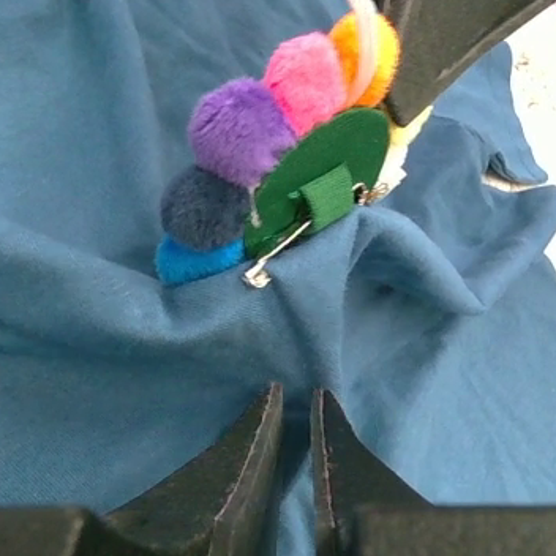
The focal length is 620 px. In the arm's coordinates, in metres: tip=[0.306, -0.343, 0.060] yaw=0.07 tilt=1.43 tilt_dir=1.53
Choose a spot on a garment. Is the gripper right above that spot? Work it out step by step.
Garment: at (10, 86)
Going straight down, the gripper lands at: (224, 446)
Error right in the image ≈ -0.079 m
Error up in the image ≈ 0.089 m
Image right, in the arm's axes = (cos(yaw), sin(yaw)) = (cos(0.07), sin(0.07)) = (0.998, 0.070)
Image up, in the arm's axes = (-sin(yaw), cos(yaw)) = (-0.070, 0.998)
Move = error right × image right + error up × image up = -0.079 × (0.998, 0.070) + 0.089 × (-0.070, 0.998) = (-0.085, 0.083) m
New position = tip + move = (0.306, -0.343) + (-0.085, 0.083) = (0.221, -0.260) m
Length of the move = √((-0.085)² + 0.083²) = 0.119 m
Lined up (within 0.02 m)? 0.119 ≥ 0.02, so no
